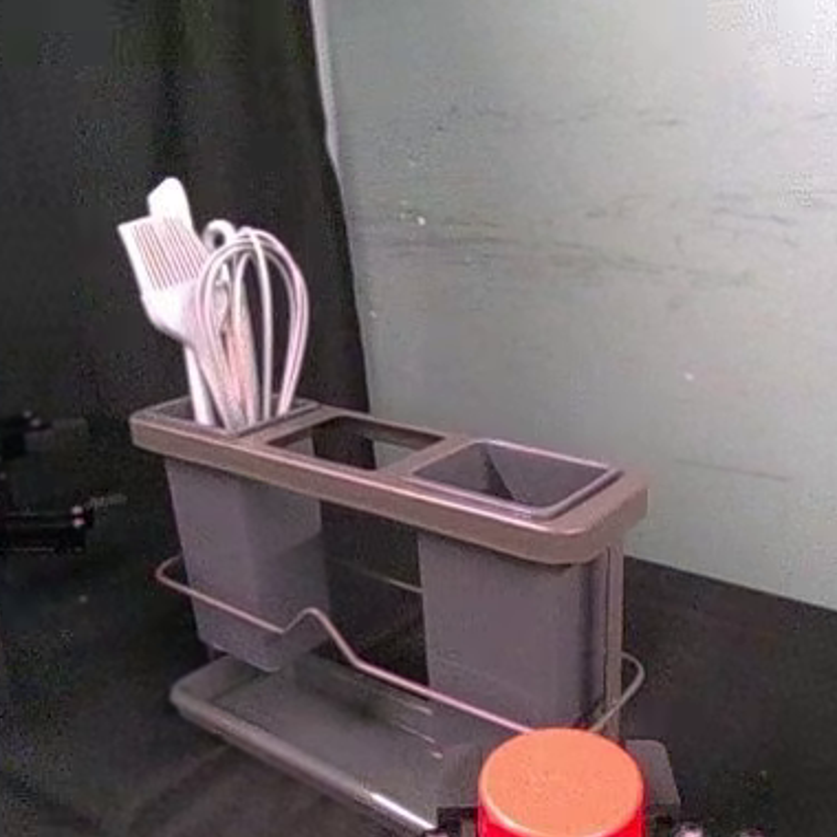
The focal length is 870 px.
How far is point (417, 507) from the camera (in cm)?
29.9
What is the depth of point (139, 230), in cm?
36.0
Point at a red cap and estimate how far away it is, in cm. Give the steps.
Position in the image: (560, 829)
Edge pixels: (479, 832), (644, 832)
Size in the image = 644 − 479 = 165 px
Actual size ≈ 2.5 cm
Distance = focal length × actual size / size in the image = 870 × 2.5 / 165 = 13.2 cm
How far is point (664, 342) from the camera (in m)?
0.84
